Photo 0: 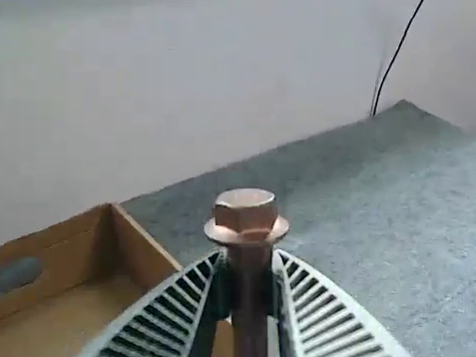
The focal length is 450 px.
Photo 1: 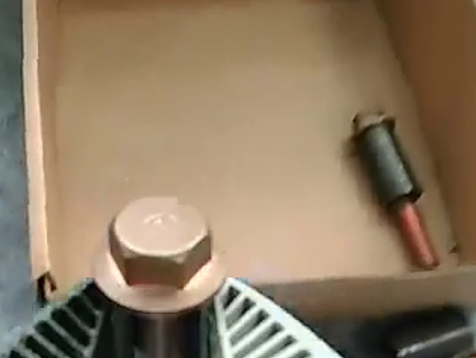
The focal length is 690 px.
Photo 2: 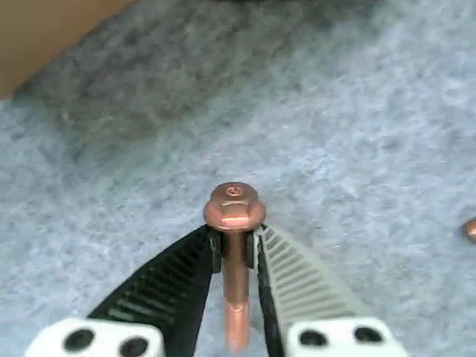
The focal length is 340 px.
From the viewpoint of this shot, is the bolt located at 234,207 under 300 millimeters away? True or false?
true
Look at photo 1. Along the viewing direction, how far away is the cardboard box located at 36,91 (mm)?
243 millimeters
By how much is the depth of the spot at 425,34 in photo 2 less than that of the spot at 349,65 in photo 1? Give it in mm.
232 millimeters
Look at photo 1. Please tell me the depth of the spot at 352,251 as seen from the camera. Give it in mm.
294 millimeters
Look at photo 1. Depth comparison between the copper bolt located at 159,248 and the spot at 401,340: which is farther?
the spot at 401,340
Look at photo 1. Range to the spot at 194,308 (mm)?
108 millimeters
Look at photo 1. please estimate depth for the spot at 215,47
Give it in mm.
329 millimeters
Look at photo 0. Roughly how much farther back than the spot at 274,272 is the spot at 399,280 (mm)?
286 millimeters
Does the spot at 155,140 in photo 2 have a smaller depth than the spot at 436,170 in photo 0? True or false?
true
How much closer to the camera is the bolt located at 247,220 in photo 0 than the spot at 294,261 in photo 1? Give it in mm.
181 millimeters
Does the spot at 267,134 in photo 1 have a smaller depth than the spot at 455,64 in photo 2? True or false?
false
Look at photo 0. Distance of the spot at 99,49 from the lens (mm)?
439 millimeters
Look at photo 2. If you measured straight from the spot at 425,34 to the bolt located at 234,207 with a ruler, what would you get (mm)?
80 millimeters
